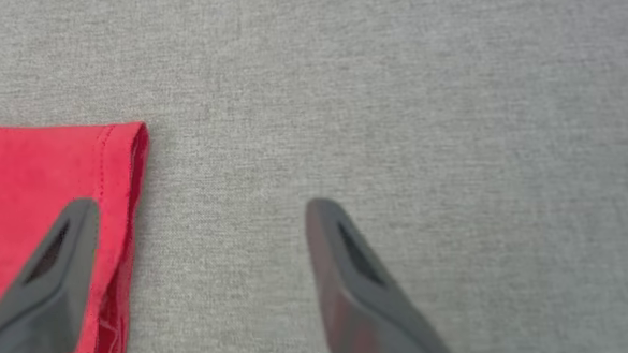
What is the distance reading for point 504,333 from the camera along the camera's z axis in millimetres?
199

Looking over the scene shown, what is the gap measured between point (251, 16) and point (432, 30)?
7.9 centimetres

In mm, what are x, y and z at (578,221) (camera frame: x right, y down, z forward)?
(92, 16, 211)

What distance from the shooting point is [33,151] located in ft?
0.701

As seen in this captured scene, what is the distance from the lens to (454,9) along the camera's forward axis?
0.802 ft

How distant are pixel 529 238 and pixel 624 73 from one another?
7.9cm

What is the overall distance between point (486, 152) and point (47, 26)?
213 mm

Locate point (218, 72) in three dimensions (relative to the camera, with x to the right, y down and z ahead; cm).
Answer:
(-4.3, -4.7, 23.4)

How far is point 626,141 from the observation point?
0.729 feet

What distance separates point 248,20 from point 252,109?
1.86 inches

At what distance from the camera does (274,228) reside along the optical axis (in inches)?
8.24

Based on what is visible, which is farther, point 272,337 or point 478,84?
point 478,84

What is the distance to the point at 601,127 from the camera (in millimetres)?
224

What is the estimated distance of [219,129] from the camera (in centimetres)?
22.4

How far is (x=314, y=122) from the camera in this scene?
22.4 centimetres

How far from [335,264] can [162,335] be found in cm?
13.1

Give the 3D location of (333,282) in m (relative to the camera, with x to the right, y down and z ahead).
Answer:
(0.003, 0.018, 0.091)

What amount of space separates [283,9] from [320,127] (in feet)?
0.208

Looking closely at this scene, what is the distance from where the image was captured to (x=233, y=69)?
0.770 feet

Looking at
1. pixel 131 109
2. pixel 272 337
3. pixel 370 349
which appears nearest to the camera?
pixel 370 349

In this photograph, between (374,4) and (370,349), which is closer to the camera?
(370,349)

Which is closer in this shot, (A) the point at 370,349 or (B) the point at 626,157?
(A) the point at 370,349

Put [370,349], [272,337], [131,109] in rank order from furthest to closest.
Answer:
1. [131,109]
2. [272,337]
3. [370,349]
